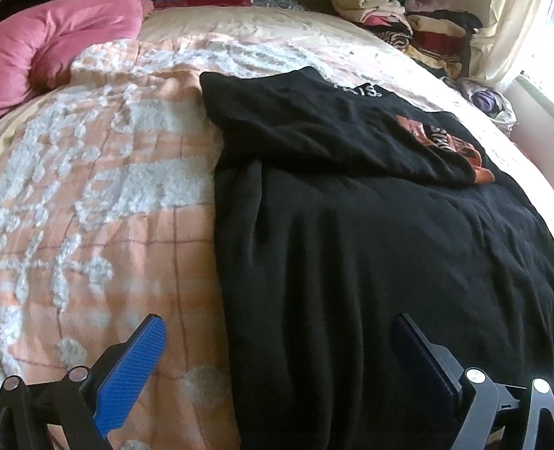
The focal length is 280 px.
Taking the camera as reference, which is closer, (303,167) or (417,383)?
(417,383)

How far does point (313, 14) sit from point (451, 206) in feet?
5.397

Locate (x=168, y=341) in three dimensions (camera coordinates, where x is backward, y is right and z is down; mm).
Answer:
(-118, -53, 56)

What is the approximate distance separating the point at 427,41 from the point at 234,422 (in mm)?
1999

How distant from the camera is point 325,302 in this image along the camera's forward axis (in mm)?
136

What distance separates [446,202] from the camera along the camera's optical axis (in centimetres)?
21.2

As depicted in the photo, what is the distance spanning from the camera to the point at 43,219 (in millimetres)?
150

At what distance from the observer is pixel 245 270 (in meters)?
0.129

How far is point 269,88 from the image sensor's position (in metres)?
0.276

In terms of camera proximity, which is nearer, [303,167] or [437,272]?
[437,272]

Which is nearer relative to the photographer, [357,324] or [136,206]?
[357,324]

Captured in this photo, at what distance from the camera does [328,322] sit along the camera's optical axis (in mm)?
131

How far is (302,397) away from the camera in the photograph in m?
0.105

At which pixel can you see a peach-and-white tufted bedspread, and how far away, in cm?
[97, 235], 14.6 cm

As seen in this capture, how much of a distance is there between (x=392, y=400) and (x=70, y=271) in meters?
0.196

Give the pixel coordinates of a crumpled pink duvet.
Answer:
(21, 69)

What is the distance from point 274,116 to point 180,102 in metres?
0.113

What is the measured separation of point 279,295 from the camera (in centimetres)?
13.2

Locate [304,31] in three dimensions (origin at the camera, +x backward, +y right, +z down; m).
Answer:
(-0.789, 0.098, -0.682)
